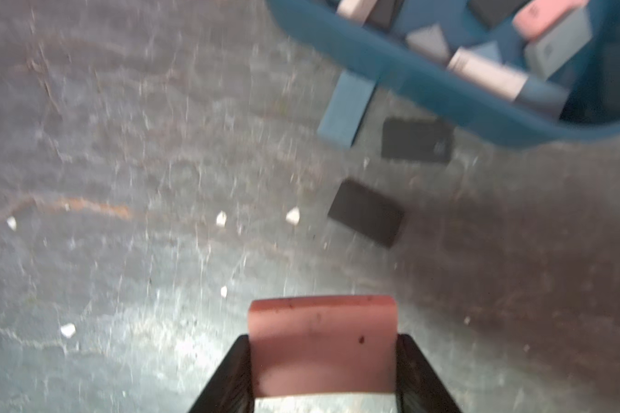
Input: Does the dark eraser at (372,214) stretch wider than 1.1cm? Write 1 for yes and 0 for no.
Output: 1
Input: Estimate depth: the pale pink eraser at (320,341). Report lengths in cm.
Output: 9.0cm
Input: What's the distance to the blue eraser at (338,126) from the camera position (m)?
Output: 0.206m
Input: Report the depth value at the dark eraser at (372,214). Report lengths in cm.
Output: 19.6cm
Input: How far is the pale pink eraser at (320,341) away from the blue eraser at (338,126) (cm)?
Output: 14.0cm
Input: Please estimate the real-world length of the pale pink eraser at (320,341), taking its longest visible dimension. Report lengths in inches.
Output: 1.7in
